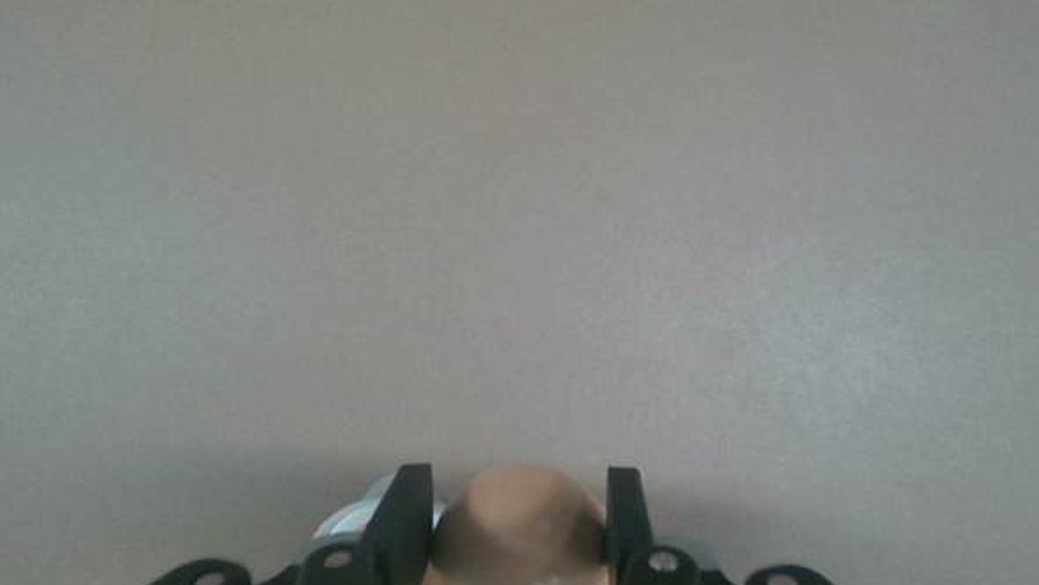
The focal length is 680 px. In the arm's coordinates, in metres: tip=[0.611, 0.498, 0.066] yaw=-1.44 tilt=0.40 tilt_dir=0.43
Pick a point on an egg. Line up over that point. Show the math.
Egg: at (520, 559)
Spot straight below the gripper: (523, 508)
Error right in the image ≈ 0.003 m
Error up in the image ≈ -0.008 m
Image right, in the arm's axes = (cos(yaw), sin(yaw)) = (cos(-1.44), sin(-1.44)) = (0.130, -0.991)
Image up, in the arm's axes = (-sin(yaw), cos(yaw)) = (0.991, 0.130)
Move = error right · image right + error up · image up = 0.003 · (0.130, -0.991) + (-0.008) · (0.991, 0.130) = (-0.008, -0.004) m
New position = tip + move = (0.611, 0.498) + (-0.008, -0.004) = (0.603, 0.494) m
Length of the move = √((-0.008)² + (-0.004)²) = 0.009 m
Lined up before moving (within 0.02 m)? 0.009 < 0.02, so yes
